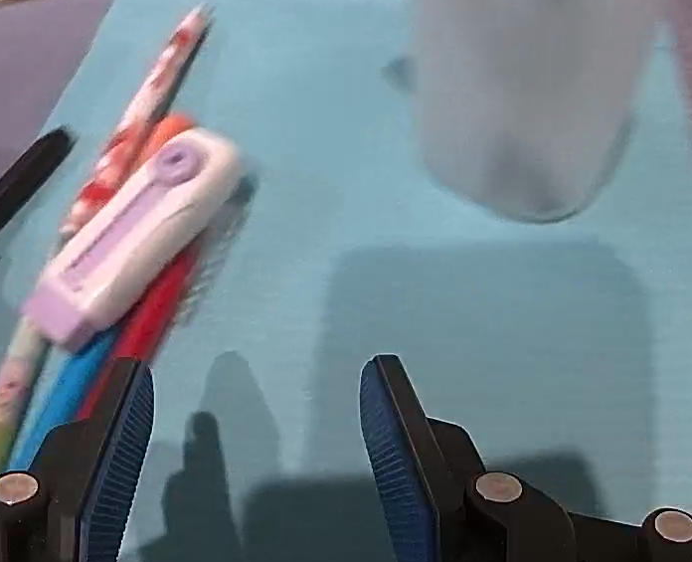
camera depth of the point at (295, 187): 19.7 cm.
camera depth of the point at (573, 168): 16.3 cm.
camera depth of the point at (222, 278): 18.2 cm.
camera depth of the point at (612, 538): 7.9 cm.
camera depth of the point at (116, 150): 19.0 cm.
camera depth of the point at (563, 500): 14.5 cm.
